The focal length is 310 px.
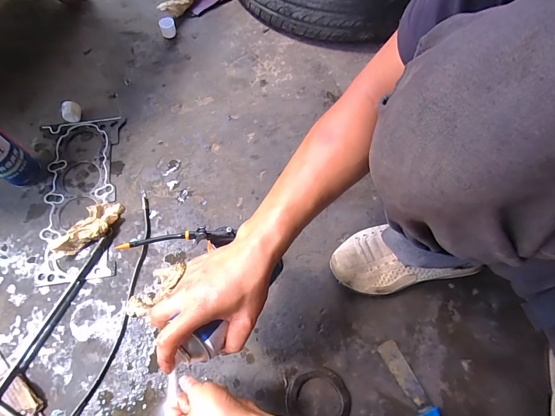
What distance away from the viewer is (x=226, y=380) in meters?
0.459

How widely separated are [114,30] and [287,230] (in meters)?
0.779

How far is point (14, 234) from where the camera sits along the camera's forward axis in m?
0.541

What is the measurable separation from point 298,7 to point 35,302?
2.609ft

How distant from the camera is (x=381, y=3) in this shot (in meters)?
0.697

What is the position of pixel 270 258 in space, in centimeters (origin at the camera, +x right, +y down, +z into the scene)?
(-0.8, 5.4, 32.0)

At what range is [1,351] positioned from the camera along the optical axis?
1.485ft

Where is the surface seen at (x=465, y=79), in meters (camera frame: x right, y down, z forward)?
(0.086, -0.059, 0.156)

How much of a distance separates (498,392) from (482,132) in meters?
0.536

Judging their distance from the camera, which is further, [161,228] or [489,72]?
[161,228]

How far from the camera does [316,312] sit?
1.700 feet

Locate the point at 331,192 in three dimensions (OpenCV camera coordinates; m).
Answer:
(0.060, -0.016, 0.358)

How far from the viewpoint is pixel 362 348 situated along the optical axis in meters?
0.500

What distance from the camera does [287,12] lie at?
2.413 feet

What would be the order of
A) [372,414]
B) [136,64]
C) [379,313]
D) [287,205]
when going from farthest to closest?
[136,64], [379,313], [372,414], [287,205]

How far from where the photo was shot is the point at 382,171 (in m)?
0.200

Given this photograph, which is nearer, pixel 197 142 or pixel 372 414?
pixel 372 414

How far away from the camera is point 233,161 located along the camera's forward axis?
0.633 meters

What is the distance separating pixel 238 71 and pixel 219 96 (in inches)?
3.48

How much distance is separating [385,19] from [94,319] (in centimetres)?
85.2

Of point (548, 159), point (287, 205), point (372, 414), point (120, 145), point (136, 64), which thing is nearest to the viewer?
point (548, 159)

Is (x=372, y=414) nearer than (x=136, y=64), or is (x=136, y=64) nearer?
(x=372, y=414)

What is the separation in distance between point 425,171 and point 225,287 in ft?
0.678
